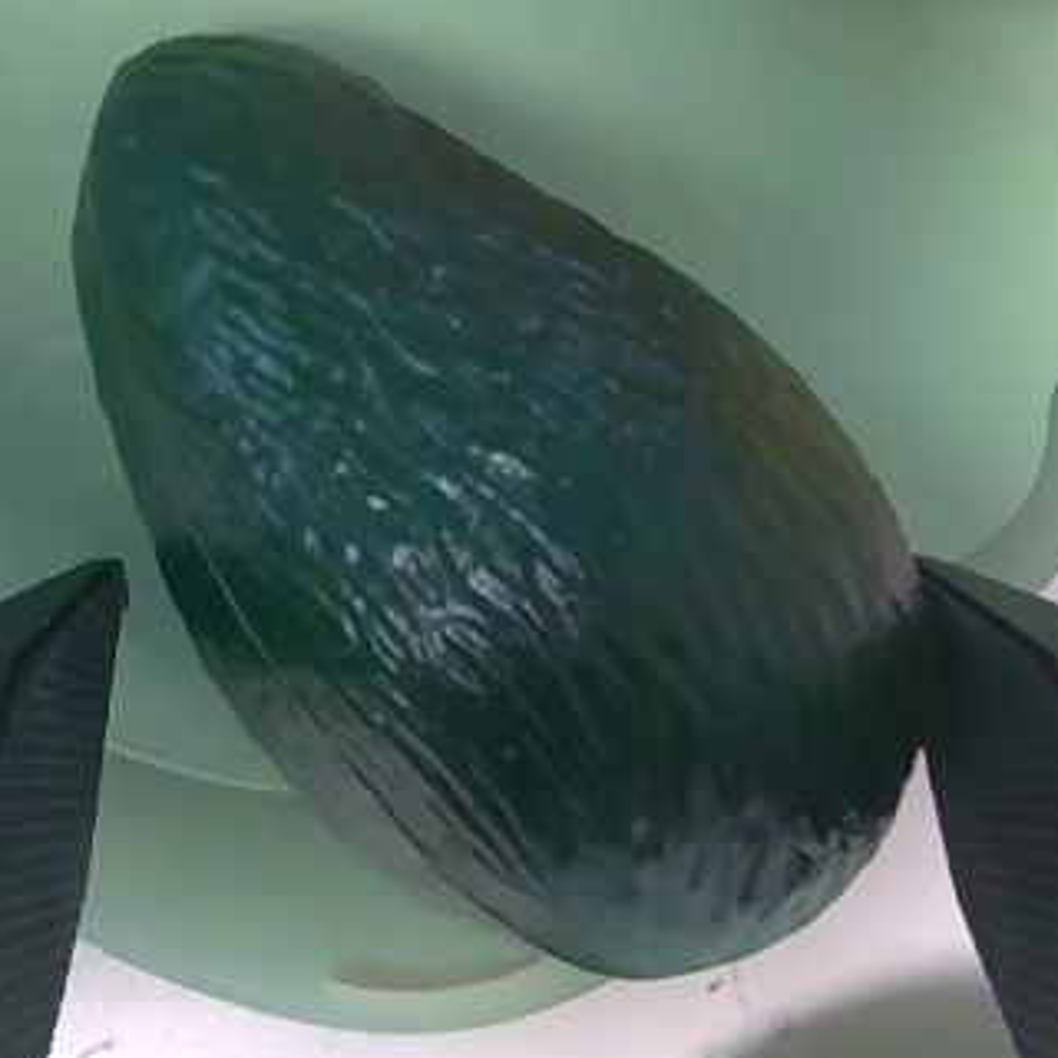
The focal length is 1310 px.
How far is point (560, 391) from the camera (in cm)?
10.0
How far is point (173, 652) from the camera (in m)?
0.143
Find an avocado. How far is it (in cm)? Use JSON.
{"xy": [547, 583], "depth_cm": 9.6}
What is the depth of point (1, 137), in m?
0.128
